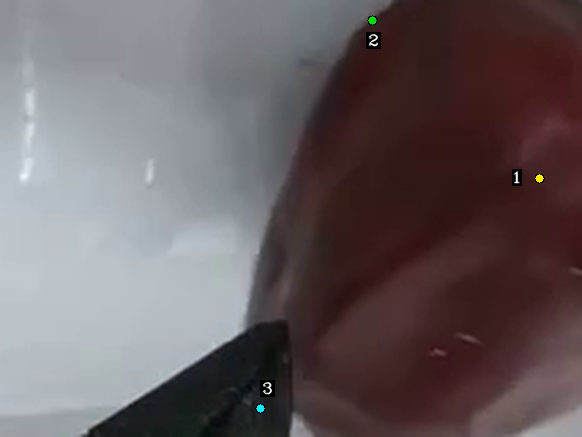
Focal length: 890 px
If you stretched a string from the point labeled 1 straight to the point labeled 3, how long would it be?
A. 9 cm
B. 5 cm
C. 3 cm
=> B. 5 cm
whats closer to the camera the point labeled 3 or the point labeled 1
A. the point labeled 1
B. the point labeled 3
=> B. the point labeled 3
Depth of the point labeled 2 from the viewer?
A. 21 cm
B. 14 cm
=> B. 14 cm
